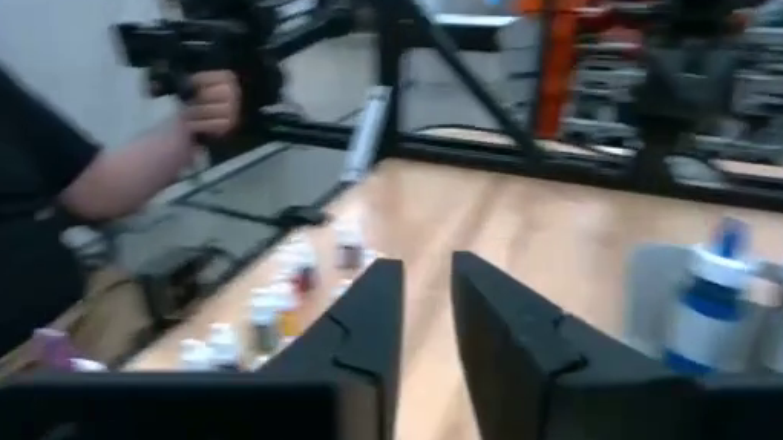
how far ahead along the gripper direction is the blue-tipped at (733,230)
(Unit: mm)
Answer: 176mm.
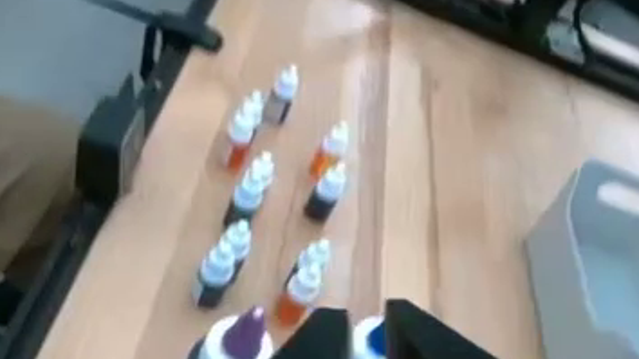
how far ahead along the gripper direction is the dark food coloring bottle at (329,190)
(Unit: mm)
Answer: 287mm.
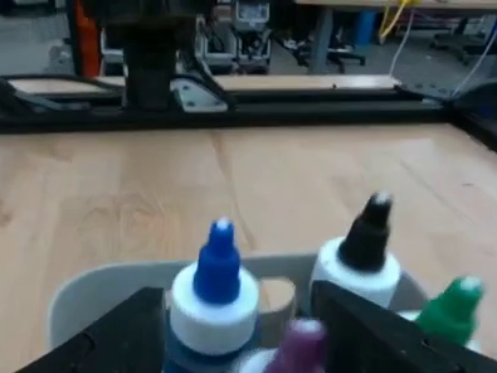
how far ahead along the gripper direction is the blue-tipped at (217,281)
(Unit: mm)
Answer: 6mm.
